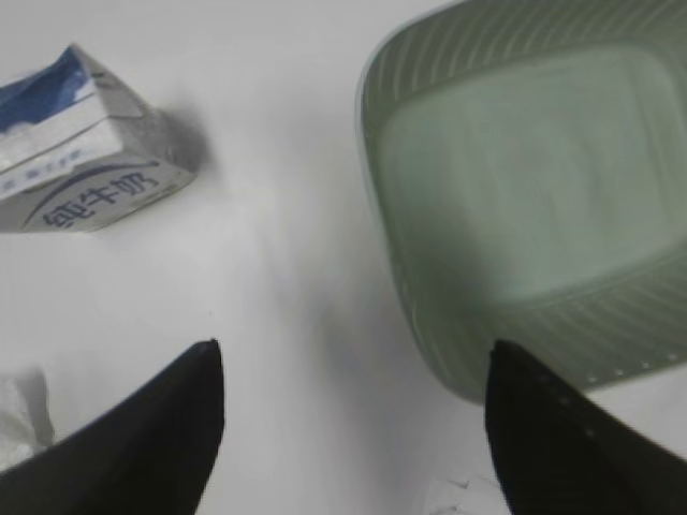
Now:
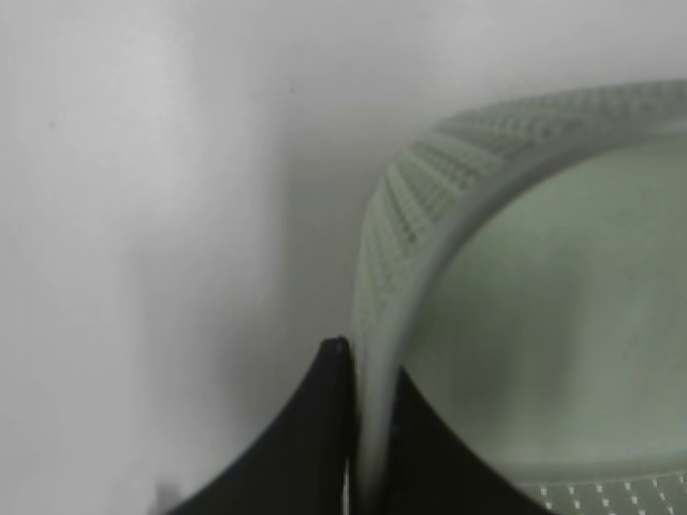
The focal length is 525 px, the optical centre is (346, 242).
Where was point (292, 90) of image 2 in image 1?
[344, 260]
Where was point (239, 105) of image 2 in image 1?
[314, 277]
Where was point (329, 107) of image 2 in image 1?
[368, 264]
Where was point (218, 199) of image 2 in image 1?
[312, 338]
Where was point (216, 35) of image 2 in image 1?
[292, 241]
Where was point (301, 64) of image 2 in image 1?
[345, 243]
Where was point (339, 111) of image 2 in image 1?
[375, 264]
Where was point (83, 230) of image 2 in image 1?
[234, 378]
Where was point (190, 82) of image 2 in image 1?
[282, 271]
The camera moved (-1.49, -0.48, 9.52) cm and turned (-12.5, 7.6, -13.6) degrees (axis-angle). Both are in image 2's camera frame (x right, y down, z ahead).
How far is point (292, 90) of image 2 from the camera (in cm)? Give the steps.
Same point in image 1: (344, 260)
Lens distortion: small
Without the rotation = (344, 260) rotated by (12.5, -7.6, 13.6) degrees = (283, 135)
Parallax in y = 135 - 90 = 45 px
Pixels from centre = 135 - 242 = -107 px
Depth = (focal length · move down - pixels from centre · move ahead) / parallax = (525 · (-0.48) - (-107) · 9.52) / 45 = (-252 - (-1018.64)) / 45 = 766.64 / 45 = 17.0 cm
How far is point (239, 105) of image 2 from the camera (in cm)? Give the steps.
Same point in image 1: (314, 277)
Lens distortion: small
Without the rotation = (314, 277) rotated by (12.5, -7.6, 13.6) degrees = (249, 145)
Parallax in y = 145 - 105 = 40 px
Pixels from centre = 145 - 242 = -97 px
Depth = (focal length · move down - pixels from centre · move ahead) / parallax = (525 · (-0.48) - (-97) · 9.52) / 40 = (-252 - (-923.44)) / 40 = 671.44 / 40 = 16.8 cm
